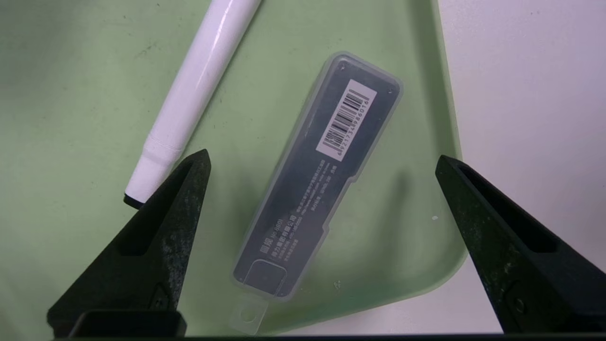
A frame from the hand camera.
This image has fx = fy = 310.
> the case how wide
3.4 cm.
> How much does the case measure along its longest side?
12.4 cm.
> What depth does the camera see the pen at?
12.9 cm.
